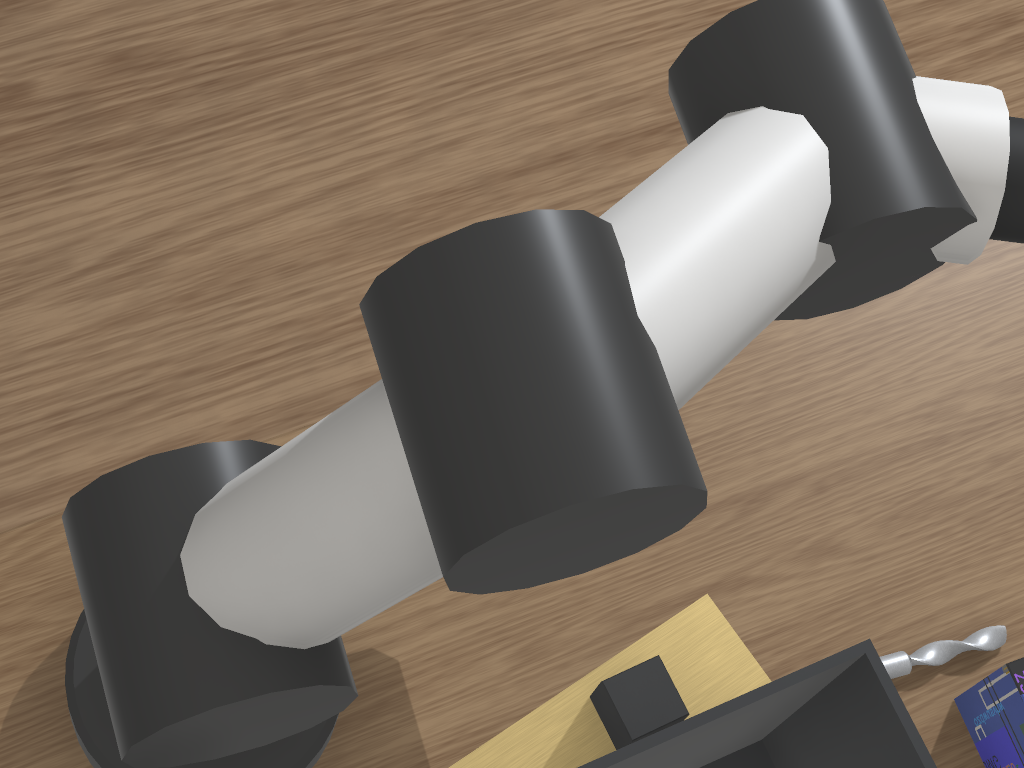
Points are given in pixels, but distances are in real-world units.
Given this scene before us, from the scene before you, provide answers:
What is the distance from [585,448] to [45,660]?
0.397 metres

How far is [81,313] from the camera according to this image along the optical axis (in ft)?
6.288

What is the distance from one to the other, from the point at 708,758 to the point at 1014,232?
0.294 m

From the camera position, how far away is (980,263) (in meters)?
1.124

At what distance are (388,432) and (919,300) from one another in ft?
1.553

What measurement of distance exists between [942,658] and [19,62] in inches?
51.08

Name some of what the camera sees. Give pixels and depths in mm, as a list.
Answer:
- block [638, 702]: 965 mm

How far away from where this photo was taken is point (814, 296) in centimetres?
85.1

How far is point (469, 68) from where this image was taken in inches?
81.99

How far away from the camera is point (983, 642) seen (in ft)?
3.373

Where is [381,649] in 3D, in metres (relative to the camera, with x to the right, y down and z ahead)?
(-0.064, 0.130, 0.990)

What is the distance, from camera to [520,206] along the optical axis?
2.030 metres

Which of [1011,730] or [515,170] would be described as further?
[515,170]

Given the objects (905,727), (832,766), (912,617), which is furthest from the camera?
(912,617)

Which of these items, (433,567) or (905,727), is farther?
(905,727)

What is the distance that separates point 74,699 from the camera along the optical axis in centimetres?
92.5

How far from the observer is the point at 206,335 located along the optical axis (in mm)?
1927

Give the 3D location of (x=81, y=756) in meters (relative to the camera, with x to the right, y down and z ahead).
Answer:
(-0.203, 0.175, 0.949)
